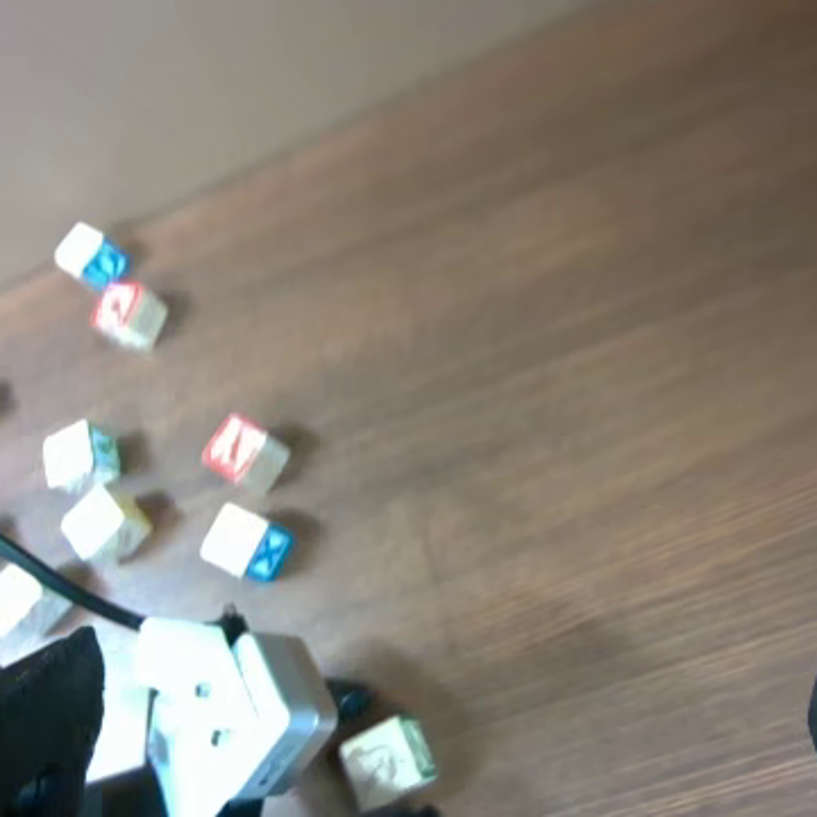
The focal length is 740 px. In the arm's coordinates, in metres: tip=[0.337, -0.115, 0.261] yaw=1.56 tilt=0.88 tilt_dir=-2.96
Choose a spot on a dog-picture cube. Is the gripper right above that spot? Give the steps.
Dog-picture cube: pixel (80, 450)
Where the gripper would land: (593, 727)
Error right in the picture ~ -0.292 m
Error up in the picture ~ 0.150 m
Picture right, in the arm's axes = (cos(yaw), sin(yaw)) = (cos(1.56), sin(1.56)) = (0.011, 1.000)
Picture up, in the arm's axes = (-sin(yaw), cos(yaw)) = (-1.000, 0.011)
Move = error right * picture right + error up * picture up = -0.292 * (0.011, 1.000) + 0.150 * (-1.000, 0.011) = (-0.153, -0.290) m
Target = tip + move = (0.337, -0.115) + (-0.153, -0.290) = (0.184, -0.405) m
Distance to move = sqrt((-0.153)**2 + (-0.290)**2) = 0.328 m
Lined up (within 0.02 m)? 0.328 >= 0.02, so no
